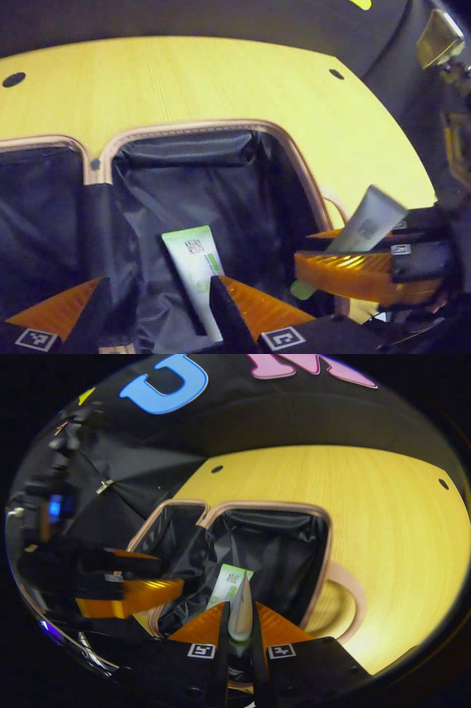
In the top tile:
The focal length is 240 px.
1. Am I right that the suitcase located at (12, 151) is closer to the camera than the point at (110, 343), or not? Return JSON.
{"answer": false}
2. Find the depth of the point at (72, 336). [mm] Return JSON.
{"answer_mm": 57}
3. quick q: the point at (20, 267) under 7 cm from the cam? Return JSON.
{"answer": false}
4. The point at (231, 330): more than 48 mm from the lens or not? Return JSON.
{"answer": true}
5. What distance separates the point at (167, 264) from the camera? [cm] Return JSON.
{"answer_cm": 23.3}
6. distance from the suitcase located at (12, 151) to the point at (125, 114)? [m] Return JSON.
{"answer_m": 0.181}
